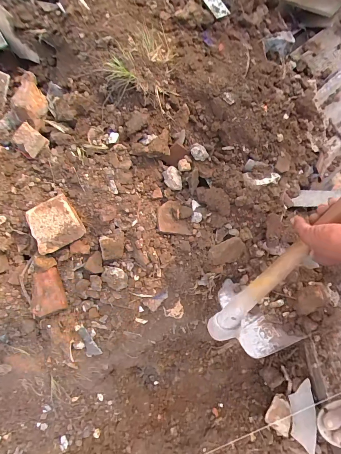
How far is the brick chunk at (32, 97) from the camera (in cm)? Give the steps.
Edge pixels: (32, 72), (32, 127)
Actual size ≈ 12.8 cm
Apparent size = 127 − 72 = 55 px
Focal length ≈ 290 px
Distance = focal length × actual size / apparent size = 290 × 12.8 / 55 = 67.5 cm
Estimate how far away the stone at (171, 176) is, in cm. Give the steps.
Edge pixels: (172, 166), (172, 190)
Actual size ≈ 6.2 cm
Apparent size = 190 − 166 = 24 px
Distance = focal length × actual size / apparent size = 290 × 6.2 / 24 = 74.9 cm
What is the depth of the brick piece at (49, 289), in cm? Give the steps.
Edge pixels: (49, 269), (49, 315)
Actual size ≈ 10.8 cm
Apparent size = 315 − 269 = 46 px
Distance = focal length × actual size / apparent size = 290 × 10.8 / 46 = 68.1 cm
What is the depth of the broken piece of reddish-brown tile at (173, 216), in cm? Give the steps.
Edge pixels: (174, 201), (174, 234)
Actual size ≈ 8.3 cm
Apparent size = 234 − 201 = 33 px
Distance = focal length × actual size / apparent size = 290 × 8.3 / 33 = 72.9 cm
